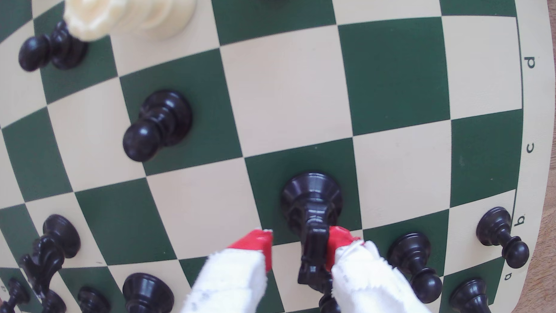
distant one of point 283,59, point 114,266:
point 114,266
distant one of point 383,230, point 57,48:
point 383,230
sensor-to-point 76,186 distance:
128 mm
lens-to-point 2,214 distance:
134 mm
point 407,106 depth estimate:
120 mm
